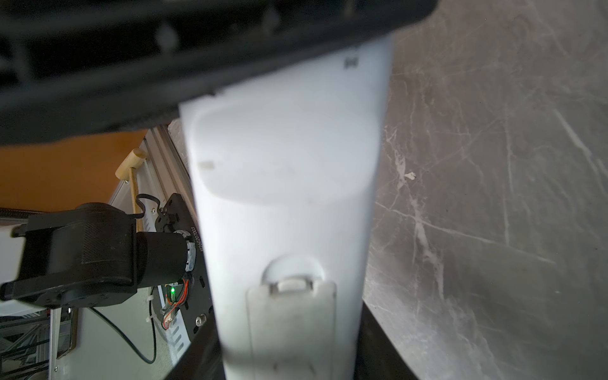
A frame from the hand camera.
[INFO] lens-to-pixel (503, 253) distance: 138 mm
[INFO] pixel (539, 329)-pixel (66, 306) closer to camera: pixel (539, 329)
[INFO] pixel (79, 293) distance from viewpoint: 183 mm
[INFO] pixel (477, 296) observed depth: 140 mm
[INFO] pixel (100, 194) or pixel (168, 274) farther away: pixel (100, 194)
